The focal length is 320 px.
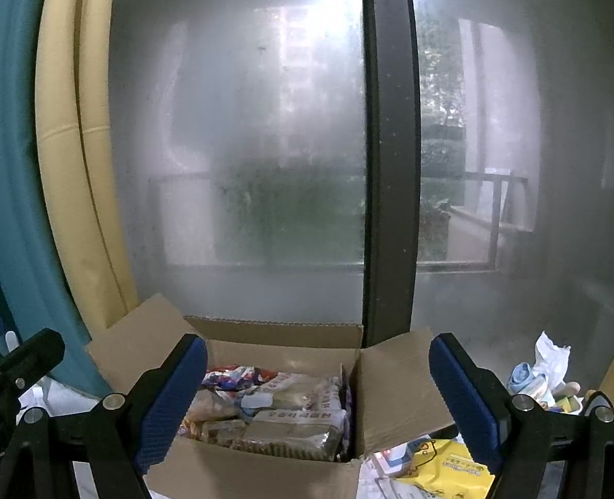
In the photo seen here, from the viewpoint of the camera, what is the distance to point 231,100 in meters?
0.461

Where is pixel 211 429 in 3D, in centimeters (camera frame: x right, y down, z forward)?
(-12.5, 23.2, 35.4)

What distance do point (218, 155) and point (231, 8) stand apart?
26.2cm

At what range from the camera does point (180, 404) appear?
0.079m

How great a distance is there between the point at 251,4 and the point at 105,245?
0.438 m

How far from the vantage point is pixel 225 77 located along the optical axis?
45.0 cm

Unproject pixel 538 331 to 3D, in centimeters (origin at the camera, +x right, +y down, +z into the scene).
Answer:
(45.8, 16.4, 50.0)

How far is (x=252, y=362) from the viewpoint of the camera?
526 millimetres

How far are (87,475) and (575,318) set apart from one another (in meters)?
0.939

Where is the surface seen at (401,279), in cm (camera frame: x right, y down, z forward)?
(14.1, 4.5, 46.2)

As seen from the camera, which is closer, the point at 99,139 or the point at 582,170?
the point at 99,139

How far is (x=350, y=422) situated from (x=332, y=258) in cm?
26.0

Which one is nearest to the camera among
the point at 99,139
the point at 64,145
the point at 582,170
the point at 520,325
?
the point at 64,145

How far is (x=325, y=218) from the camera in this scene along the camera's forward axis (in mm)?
506

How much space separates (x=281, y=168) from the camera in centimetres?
48.8

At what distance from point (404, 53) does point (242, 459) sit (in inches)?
21.22

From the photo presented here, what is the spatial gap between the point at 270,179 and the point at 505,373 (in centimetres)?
59.7

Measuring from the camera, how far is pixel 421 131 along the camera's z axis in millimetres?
429

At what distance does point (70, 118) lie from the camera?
0.291m

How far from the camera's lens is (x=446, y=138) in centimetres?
42.8

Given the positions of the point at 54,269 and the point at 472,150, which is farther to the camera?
the point at 472,150

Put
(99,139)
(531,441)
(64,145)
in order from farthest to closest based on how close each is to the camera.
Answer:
(99,139)
(64,145)
(531,441)

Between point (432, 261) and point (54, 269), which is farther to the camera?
point (432, 261)
